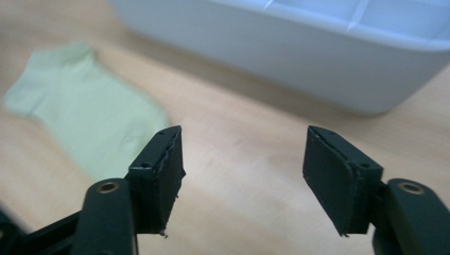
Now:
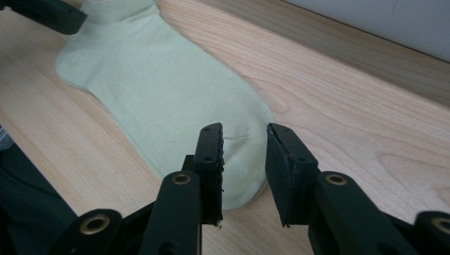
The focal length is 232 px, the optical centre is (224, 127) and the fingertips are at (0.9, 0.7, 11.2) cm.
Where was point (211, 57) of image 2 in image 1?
[130, 88]
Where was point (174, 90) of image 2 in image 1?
[103, 111]
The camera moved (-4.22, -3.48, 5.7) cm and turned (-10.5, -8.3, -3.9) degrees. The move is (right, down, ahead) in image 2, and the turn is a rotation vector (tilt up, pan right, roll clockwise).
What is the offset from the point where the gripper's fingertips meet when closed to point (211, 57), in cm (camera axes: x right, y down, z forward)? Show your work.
Match in image 1: (130, 88)
Lens distortion: small
Without the rotation = (130, 88) rotated by (10.5, 8.3, 3.9) degrees = (168, 40)
Shift in x = 168 − 211 = -43 px
Pixels from centre = 168 − 224 = -56 px
Depth = (focal length × move right − pixels from centre × move ahead) / shift = (232 × (-4.22) − (-56) × 5.7) / (-43) = (-979.04 − (-319.2)) / (-43) = -659.84 / (-43) = 15.3 cm
Right of the camera = (x − centre x) × depth / focal length = (211 − 224) × 15.3 / 232 = -0.9 cm
Down from the camera = (y − centre y) × depth / focal length = (57 − 127) × 15.3 / 232 = -4.6 cm
From the fingertips = (right, down, depth) − fingertips = (-0.9, -4.6, 15.3) − (0.9, 0.7, 11.2) = (-1.8, -5.3, 4.1) cm
Between the fingers? no
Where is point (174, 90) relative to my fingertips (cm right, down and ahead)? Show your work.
Match in image 1: (103, 111)
Lens distortion: small
Without the rotation = (103, 111) rotated by (10.5, 8.3, 3.9) degrees = (143, 63)
Shift in x = 143 − 174 = -31 px
Pixels from centre = 143 − 224 = -81 px
Depth = (focal length × move right − pixels from centre × move ahead) / shift = (232 × (-4.22) − (-81) × 5.7) / (-31) = (-979.04 − (-461.7)) / (-31) = -517.34 / (-31) = 16.7 cm
Right of the camera = (x − centre x) × depth / focal length = (174 − 224) × 16.7 / 232 = -3.6 cm
Down from the camera = (y − centre y) × depth / focal length = (90 − 127) × 16.7 / 232 = -2.7 cm
From the fingertips = (right, down, depth) − fingertips = (-3.6, -2.7, 16.7) − (0.9, 0.7, 11.2) = (-4.5, -3.4, 5.5) cm
Between the fingers? no
